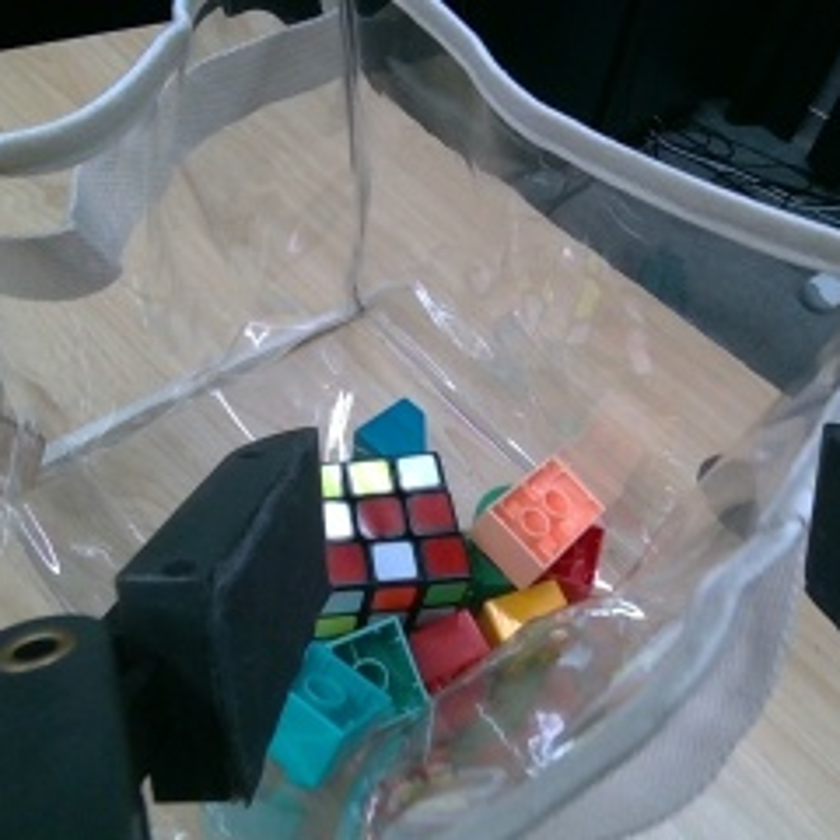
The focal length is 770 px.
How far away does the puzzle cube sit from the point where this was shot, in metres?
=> 0.273m
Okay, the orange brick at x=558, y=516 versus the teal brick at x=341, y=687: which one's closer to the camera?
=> the teal brick
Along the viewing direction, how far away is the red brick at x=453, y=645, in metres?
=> 0.279m
